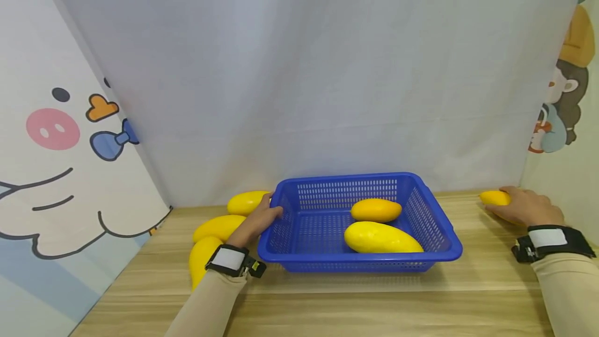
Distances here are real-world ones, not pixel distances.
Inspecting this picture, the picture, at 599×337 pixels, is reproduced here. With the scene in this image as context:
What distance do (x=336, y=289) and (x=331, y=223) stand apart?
18.4 cm

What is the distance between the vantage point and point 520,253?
1.427ft

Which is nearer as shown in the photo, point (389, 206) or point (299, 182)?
point (389, 206)

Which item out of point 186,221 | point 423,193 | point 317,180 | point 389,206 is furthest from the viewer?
point 186,221

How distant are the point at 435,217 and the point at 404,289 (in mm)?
158

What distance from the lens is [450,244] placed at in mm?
397

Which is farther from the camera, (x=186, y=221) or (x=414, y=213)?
(x=186, y=221)

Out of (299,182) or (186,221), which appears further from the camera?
(186,221)

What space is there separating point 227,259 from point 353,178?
1.160ft

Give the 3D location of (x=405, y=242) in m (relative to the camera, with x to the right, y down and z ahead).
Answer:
(0.199, 0.160, 0.468)

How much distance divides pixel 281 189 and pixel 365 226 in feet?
0.71

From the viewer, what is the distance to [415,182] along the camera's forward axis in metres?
0.55

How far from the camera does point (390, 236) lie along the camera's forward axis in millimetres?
475

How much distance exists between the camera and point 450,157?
24.61 inches

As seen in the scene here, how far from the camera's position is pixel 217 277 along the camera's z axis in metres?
0.39

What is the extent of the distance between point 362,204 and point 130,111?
0.64 meters

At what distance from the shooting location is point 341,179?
604 millimetres

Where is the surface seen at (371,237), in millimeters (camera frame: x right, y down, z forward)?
(136, 150, 475)

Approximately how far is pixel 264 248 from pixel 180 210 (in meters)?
0.43

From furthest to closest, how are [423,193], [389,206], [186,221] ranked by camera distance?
[186,221]
[389,206]
[423,193]

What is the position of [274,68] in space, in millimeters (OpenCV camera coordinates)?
(-66, -251, 536)

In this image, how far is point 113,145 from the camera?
0.56 m

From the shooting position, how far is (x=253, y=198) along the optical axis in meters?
0.66
